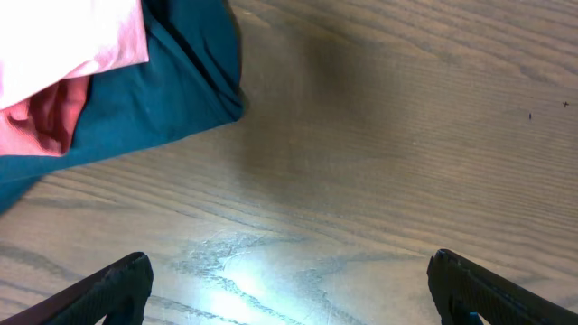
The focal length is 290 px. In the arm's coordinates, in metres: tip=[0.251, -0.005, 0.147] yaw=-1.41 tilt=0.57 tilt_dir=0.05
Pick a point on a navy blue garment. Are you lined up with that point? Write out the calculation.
Navy blue garment: pixel (165, 98)
Where the gripper would land: (276, 223)
Gap right in the image ≈ -0.081 m
Gap up in the image ≈ 0.091 m
Image right, in the arm's axes = (cos(yaw), sin(yaw)) = (cos(-1.41), sin(-1.41)) = (0.160, -0.987)
Image up, in the arm's axes = (-sin(yaw), cos(yaw)) = (0.987, 0.160)
Move = gap right * image right + gap up * image up = -0.081 * (0.160, -0.987) + 0.091 * (0.987, 0.160) = (0.077, 0.095) m
Target = tip + move = (0.251, -0.005) + (0.077, 0.095) = (0.328, 0.090) m
Length of the move = sqrt(0.077^2 + 0.095^2) = 0.122 m
Lined up (within 0.02 m)? 0.122 >= 0.02, so no
